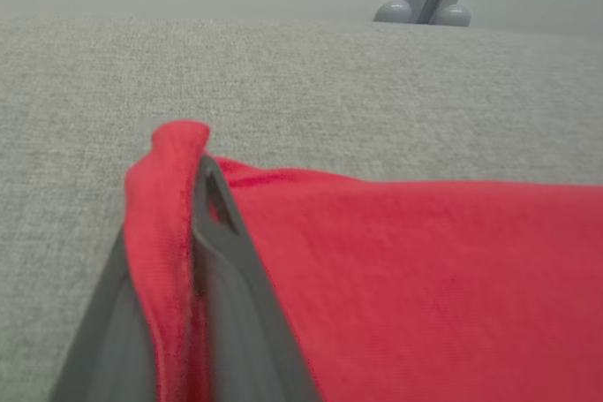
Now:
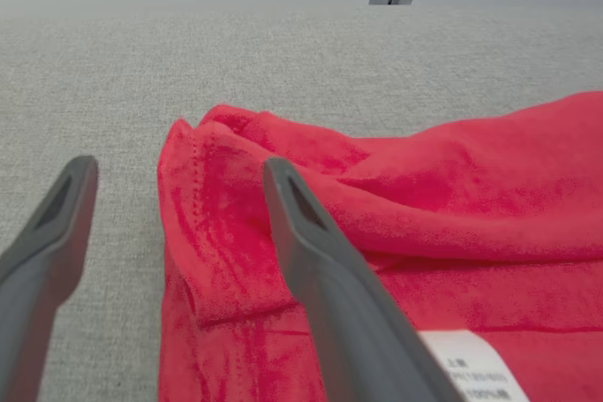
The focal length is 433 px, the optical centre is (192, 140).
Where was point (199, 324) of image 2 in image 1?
moved
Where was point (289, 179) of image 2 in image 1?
moved
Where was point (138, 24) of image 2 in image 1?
[86, 51]
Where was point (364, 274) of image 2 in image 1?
on the gripper
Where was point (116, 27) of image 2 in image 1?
[43, 56]
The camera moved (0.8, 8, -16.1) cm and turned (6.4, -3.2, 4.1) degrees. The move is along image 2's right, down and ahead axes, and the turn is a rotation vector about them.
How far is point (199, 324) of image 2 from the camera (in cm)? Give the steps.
Match in image 1: it moved, so can't triangulate
Depth ≈ 13.2 cm
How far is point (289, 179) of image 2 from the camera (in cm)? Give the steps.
Match in image 1: it moved, so can't triangulate
Depth ≈ 9.3 cm
